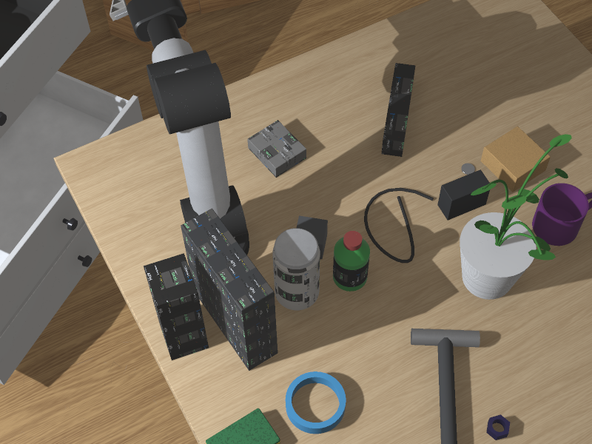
### Looking at this photo, is the hammer seen at (446, 371) farther from the camera than the box seen at (398, 109)? (yes/no)
No

### So how far is the spot at (273, 131) from the box seen at (398, 109)?
About 0.23 m

### does the spot at (451, 361) sit closer to the lens than the spot at (273, 131) does
(yes/no)
Yes

### The spot at (445, 263) — depth?
About 1.71 m

